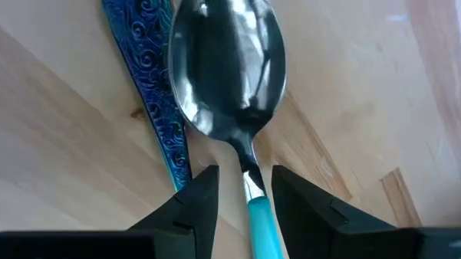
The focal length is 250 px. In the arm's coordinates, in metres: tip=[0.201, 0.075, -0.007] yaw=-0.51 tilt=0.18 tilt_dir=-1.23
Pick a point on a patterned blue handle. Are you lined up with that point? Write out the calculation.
Patterned blue handle: at (155, 115)
Spot straight below the gripper: (251, 179)
Gap right in the picture ≈ -0.037 m
Gap up in the picture ≈ 0.033 m
Picture right, in the arm's axes = (cos(yaw), sin(yaw)) = (cos(-0.51), sin(-0.51)) = (0.873, -0.488)
Picture up, in the arm's axes = (-sin(yaw), cos(yaw)) = (0.488, 0.873)
Move = gap right × picture right + gap up × picture up = -0.037 × (0.873, -0.488) + 0.033 × (0.488, 0.873) = (-0.016, 0.047) m
Target = tip + move = (0.201, 0.075) + (-0.016, 0.047) = (0.185, 0.122) m
Length of the move = √((-0.016)² + 0.047²) = 0.050 m
Lined up (within 0.02 m)? 0.050 ≥ 0.02, so no
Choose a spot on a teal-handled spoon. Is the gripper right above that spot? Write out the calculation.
Teal-handled spoon: at (229, 77)
Spot straight below the gripper: (251, 179)
Gap right in the picture ≈ -0.010 m
Gap up in the picture ≈ 0.046 m
Picture right, in the arm's axes = (cos(yaw), sin(yaw)) = (cos(-0.51), sin(-0.51)) = (0.873, -0.488)
Picture up, in the arm's axes = (-sin(yaw), cos(yaw)) = (0.488, 0.873)
Move = gap right × picture right + gap up × picture up = -0.010 × (0.873, -0.488) + 0.046 × (0.488, 0.873) = (0.014, 0.045) m
Target = tip + move = (0.201, 0.075) + (0.014, 0.045) = (0.215, 0.120) m
Length of the move = √(0.014² + 0.045²) = 0.047 m
Lined up (within 0.02 m)? 0.047 ≥ 0.02, so no
